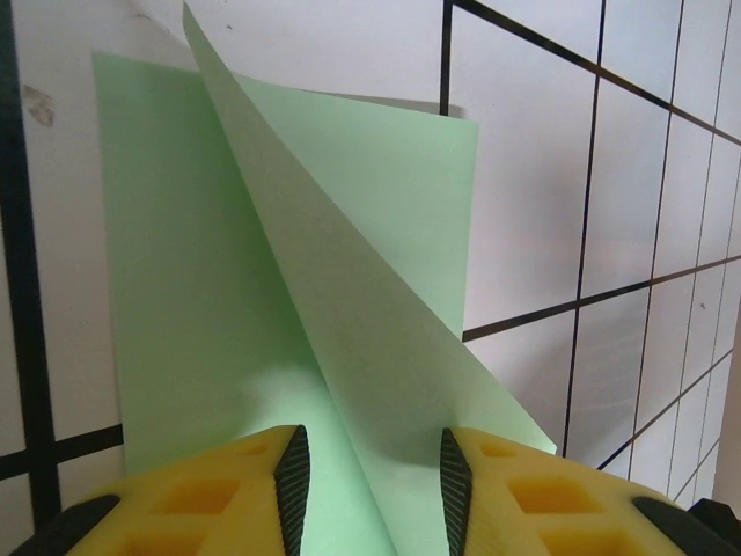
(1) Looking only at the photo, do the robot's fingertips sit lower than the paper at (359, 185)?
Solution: yes
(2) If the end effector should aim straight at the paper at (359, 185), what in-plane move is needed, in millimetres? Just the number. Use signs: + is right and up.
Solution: -4, 43
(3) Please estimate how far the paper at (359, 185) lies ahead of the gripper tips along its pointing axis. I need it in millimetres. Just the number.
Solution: 43
